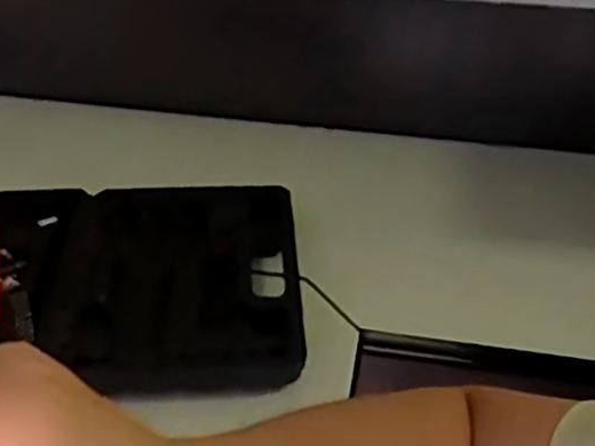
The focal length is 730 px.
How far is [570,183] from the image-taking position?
68.2 cm

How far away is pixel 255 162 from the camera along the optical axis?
2.166 ft

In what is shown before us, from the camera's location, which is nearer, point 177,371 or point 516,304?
point 177,371

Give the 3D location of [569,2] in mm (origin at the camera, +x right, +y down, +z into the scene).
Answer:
(248, -201, 675)

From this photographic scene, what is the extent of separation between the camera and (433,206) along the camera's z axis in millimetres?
664

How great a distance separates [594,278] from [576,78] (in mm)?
233

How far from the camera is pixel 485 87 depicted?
2.492 feet

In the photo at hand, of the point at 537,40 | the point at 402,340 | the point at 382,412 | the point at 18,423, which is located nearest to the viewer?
the point at 18,423

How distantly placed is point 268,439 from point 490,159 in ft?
1.664

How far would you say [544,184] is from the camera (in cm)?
68.8

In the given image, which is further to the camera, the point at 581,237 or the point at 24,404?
the point at 581,237

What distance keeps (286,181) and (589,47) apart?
1.057 feet

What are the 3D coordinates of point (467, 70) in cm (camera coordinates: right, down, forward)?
(17.2, -15.5, 74.5)

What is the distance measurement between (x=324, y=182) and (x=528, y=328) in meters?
0.216

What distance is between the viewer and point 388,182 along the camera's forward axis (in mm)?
669

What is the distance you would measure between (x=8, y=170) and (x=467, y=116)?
48.5 cm

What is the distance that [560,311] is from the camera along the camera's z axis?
2.042 feet

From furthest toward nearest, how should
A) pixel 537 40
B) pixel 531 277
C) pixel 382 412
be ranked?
1. pixel 537 40
2. pixel 531 277
3. pixel 382 412

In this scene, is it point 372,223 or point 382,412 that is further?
point 372,223

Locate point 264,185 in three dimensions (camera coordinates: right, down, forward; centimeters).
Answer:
(-2.8, -3.2, 63.8)

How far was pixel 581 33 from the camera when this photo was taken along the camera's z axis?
69.2 cm

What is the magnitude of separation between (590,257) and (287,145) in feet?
0.947

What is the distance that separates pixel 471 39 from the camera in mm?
709
